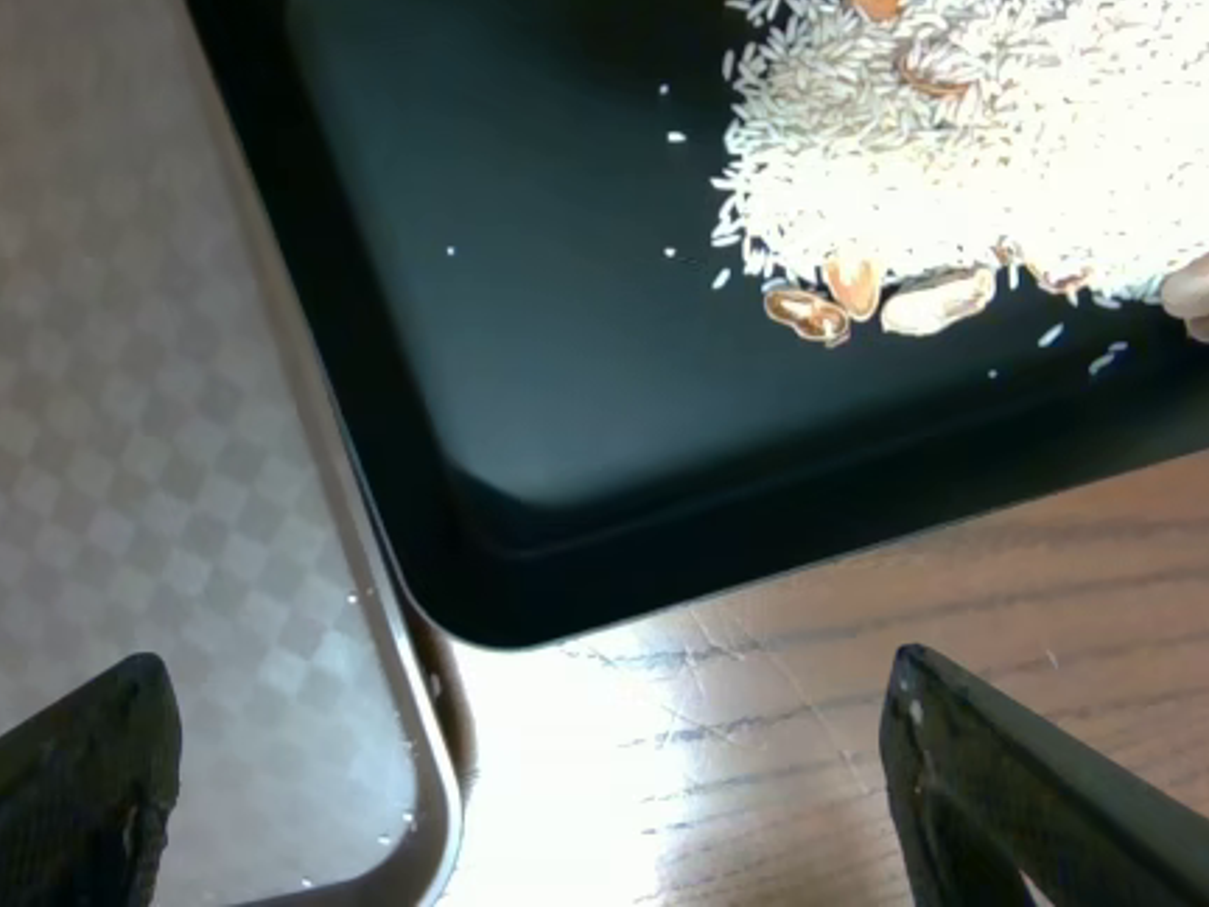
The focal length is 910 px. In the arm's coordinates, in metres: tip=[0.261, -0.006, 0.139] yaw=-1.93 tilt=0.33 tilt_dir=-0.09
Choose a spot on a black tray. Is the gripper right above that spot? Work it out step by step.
Black tray: pixel (628, 454)
Where the gripper would land: (566, 469)
Offset right in the image ≈ 0.017 m
Offset up in the image ≈ 0.004 m
Image right, in the arm's axes = (cos(yaw), sin(yaw)) = (cos(-1.93), sin(-1.93)) = (-0.352, -0.936)
Image up, in the arm's axes = (-sin(yaw), cos(yaw)) = (0.936, -0.352)
Move = offset right × image right + offset up × image up = 0.017 × (-0.352, -0.936) + 0.004 × (0.936, -0.352) = (-0.002, -0.017) m
Target = tip + move = (0.261, -0.006) + (-0.002, -0.017) = (0.259, -0.023) m
Length of the move = √((-0.002)² + (-0.017)²) = 0.017 m
Lined up (within 0.02 m)? 0.017 < 0.02, so yes
